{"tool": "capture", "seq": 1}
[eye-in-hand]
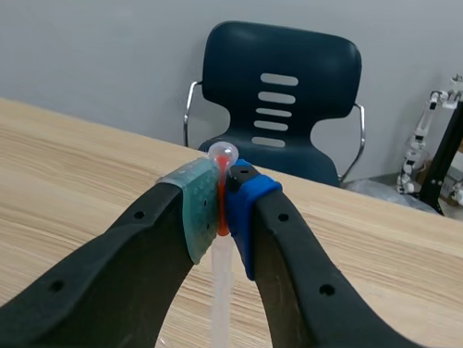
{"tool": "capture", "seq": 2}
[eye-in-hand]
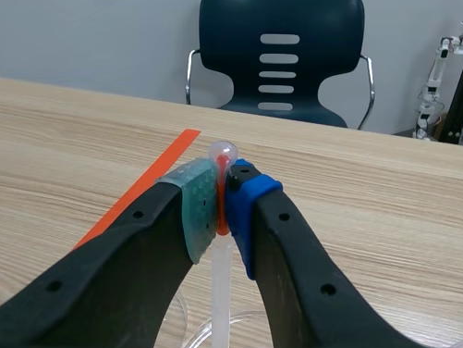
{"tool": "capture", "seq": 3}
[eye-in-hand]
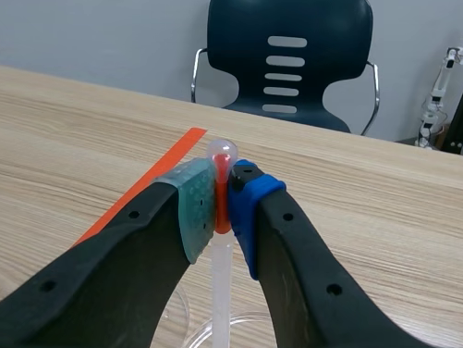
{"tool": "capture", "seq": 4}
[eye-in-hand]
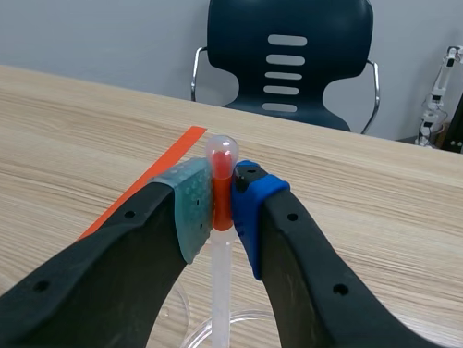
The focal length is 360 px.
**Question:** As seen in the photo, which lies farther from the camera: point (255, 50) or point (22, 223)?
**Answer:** point (255, 50)

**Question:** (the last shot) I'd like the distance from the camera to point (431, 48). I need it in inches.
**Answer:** 53.7

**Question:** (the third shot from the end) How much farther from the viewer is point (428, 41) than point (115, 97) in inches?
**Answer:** 33.9

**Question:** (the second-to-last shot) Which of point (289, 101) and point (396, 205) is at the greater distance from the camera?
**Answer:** point (289, 101)

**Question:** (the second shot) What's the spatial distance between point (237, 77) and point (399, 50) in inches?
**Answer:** 28.9

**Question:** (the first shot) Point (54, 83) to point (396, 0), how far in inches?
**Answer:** 44.1

